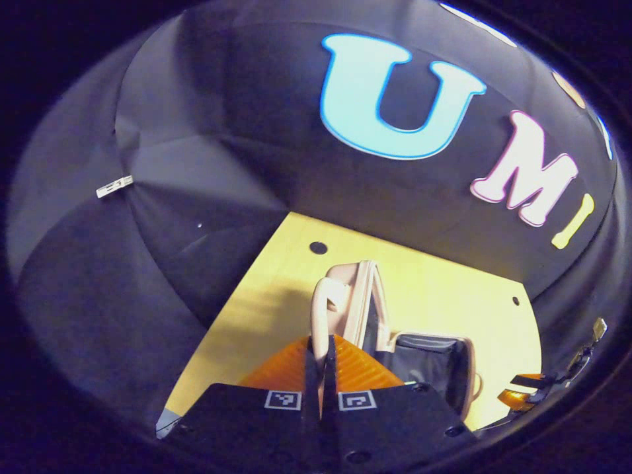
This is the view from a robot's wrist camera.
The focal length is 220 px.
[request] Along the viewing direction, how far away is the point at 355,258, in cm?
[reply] Approx. 52.8 centimetres.
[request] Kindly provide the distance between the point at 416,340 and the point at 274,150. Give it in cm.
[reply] Approx. 51.9 centimetres.
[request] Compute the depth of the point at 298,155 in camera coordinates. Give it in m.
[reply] Approx. 0.412 metres.
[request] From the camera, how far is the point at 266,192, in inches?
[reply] Approx. 20.9 inches.
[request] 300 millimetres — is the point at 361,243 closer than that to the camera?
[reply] No.
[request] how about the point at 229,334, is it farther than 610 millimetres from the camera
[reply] No.
